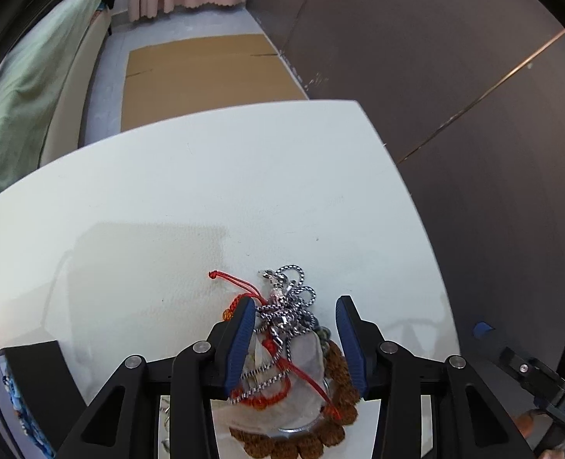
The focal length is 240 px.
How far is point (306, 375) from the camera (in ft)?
0.344

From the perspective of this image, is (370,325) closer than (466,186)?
Yes

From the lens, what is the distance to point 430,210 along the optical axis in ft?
1.693

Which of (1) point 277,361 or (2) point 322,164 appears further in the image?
(2) point 322,164

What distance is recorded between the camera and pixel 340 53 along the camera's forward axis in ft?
1.968

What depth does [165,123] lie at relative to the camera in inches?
6.28

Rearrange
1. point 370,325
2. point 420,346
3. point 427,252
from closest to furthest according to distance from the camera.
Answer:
1. point 370,325
2. point 420,346
3. point 427,252

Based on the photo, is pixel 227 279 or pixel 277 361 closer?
pixel 277 361

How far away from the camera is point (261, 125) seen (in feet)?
0.588

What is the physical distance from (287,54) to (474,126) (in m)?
0.844

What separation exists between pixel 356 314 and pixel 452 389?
0.184ft

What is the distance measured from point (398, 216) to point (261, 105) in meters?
0.152

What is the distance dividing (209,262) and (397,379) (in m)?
0.118

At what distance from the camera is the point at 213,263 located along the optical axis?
14.0 centimetres

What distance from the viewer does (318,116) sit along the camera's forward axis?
0.648 feet

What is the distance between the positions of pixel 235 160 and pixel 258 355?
128 mm

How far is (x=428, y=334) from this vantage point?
16.0 centimetres

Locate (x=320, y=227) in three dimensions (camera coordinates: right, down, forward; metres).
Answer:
(0.027, -0.001, 0.165)

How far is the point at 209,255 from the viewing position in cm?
14.1

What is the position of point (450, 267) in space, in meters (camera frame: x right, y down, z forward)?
(0.425, 0.091, 0.489)

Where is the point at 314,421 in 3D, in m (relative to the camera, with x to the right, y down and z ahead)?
(0.020, 0.125, 0.118)

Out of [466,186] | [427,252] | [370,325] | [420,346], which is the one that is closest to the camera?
[370,325]

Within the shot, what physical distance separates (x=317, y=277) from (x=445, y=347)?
0.146m
